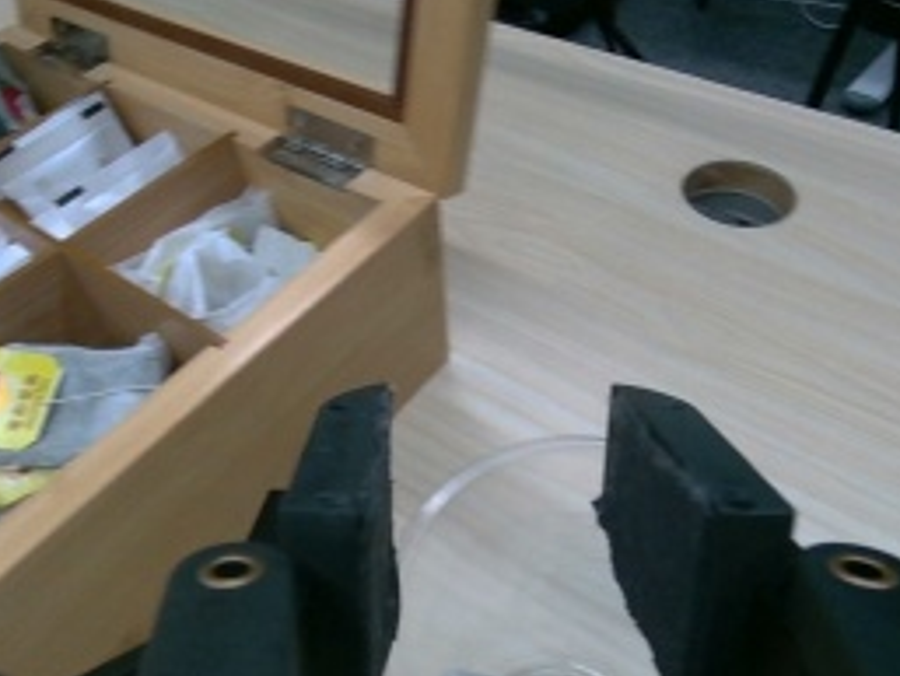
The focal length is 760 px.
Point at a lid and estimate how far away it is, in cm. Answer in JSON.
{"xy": [365, 82], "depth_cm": 24.0}
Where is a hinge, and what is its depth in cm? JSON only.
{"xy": [323, 148], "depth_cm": 24.9}
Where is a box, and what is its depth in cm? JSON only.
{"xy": [40, 604], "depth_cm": 17.0}
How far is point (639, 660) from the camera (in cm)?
21.1
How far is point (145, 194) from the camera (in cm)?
23.8
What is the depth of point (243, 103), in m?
0.26
